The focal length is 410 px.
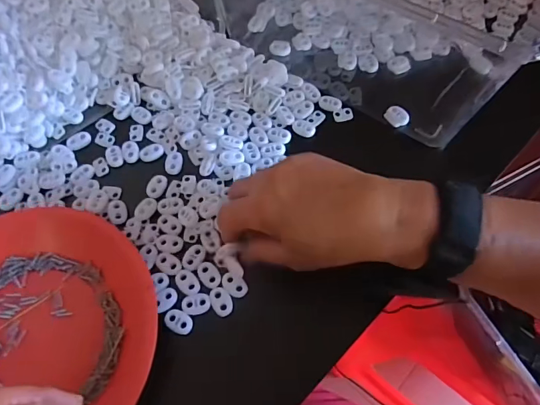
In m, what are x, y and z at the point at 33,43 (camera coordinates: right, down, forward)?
(-0.228, -0.153, 0.390)

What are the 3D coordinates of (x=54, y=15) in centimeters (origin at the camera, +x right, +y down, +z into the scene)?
(-21.2, -18.4, 39.7)

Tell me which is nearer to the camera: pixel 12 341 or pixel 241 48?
pixel 12 341

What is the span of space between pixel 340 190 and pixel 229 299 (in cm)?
12.7

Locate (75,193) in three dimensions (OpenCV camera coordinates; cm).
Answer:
(-17.4, -0.8, 36.7)

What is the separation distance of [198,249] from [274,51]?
0.227 meters

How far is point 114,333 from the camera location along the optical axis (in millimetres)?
314

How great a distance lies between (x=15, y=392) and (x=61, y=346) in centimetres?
9.0

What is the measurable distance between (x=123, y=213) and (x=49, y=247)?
0.211 feet

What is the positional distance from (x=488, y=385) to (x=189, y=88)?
0.529 metres

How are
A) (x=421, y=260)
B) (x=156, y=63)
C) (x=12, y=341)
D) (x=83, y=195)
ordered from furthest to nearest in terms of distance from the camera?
1. (x=156, y=63)
2. (x=83, y=195)
3. (x=12, y=341)
4. (x=421, y=260)

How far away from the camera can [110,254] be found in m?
0.328

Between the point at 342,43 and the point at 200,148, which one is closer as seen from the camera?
the point at 200,148

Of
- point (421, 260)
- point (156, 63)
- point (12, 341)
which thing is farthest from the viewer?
point (156, 63)

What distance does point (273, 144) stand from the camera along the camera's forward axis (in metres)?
0.385

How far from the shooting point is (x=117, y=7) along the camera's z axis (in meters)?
0.414

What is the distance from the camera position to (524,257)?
0.815 feet

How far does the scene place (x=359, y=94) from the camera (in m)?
0.408

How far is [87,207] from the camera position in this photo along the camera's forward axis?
1.169ft

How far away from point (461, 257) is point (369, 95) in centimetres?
20.9

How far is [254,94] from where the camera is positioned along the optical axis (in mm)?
403

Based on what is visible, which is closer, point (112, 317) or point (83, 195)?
point (112, 317)

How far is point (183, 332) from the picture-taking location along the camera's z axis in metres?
0.317
